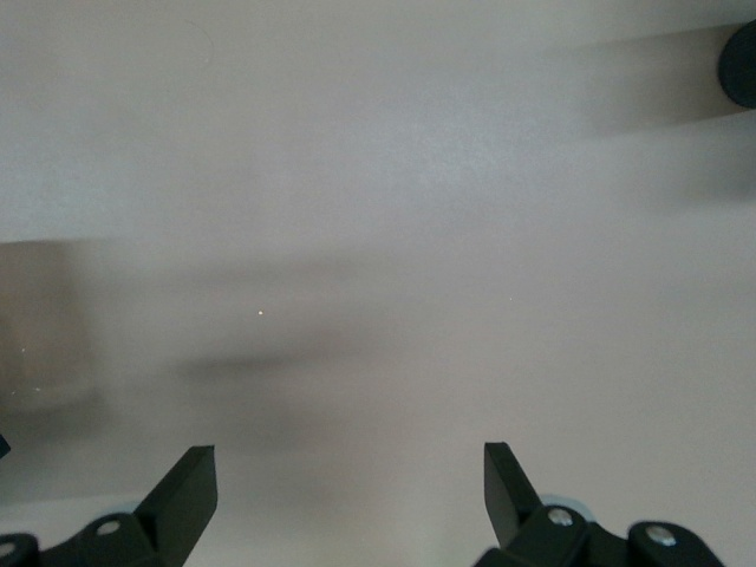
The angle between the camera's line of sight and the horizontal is 80°.
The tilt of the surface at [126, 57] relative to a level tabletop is 0°.
